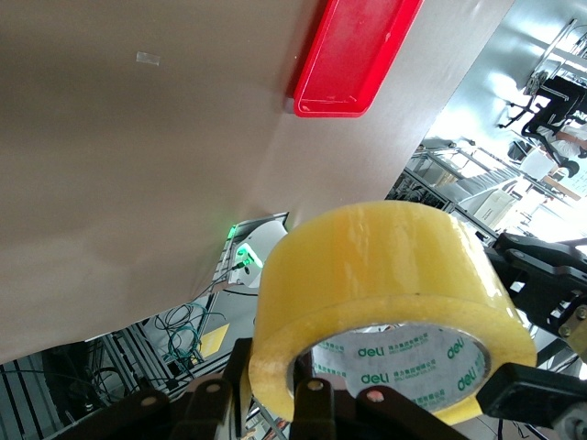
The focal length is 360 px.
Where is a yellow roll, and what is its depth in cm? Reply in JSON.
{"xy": [378, 263], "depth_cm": 11.0}
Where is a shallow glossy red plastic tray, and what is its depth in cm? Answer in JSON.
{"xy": [361, 32], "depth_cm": 72.2}
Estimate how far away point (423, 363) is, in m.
0.17
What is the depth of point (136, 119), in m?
0.52
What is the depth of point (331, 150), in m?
0.95
